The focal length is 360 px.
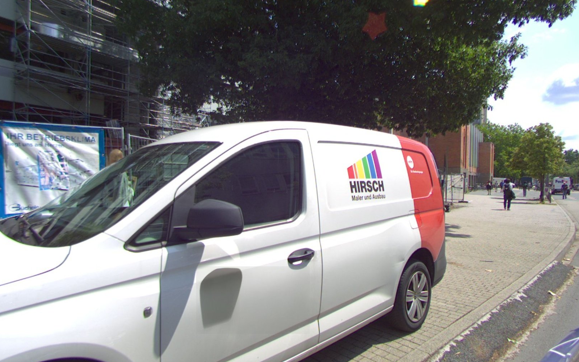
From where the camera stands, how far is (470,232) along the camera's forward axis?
9.50 meters

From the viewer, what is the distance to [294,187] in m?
2.46

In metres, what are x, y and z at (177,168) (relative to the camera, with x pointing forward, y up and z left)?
(1.88, 0.06, 0.60)

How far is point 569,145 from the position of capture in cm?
3420

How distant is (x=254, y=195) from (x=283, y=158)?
2.08ft

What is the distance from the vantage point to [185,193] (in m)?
3.42

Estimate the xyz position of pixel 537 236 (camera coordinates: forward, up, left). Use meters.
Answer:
(9.19, -1.32, -6.14)

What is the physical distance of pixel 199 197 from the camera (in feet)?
11.3

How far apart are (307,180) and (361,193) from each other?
636 mm

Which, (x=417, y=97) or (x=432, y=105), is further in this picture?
(x=432, y=105)

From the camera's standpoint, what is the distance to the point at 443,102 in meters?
17.8

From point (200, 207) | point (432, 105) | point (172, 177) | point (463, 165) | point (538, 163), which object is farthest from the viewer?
point (463, 165)

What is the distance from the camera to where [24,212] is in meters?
2.46

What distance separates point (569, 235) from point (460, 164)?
1489 inches

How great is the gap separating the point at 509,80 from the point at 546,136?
15.4 metres

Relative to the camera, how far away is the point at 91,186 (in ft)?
9.08

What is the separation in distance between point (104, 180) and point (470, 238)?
8088 millimetres

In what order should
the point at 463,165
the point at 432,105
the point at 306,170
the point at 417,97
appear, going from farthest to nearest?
the point at 463,165, the point at 432,105, the point at 417,97, the point at 306,170

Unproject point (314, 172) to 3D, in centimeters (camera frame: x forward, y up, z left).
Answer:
(250, 6, -17)

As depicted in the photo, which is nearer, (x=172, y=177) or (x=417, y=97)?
(x=172, y=177)

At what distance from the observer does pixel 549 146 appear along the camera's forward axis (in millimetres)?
28696

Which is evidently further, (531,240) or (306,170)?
(531,240)

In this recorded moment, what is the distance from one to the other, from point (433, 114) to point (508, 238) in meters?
8.75
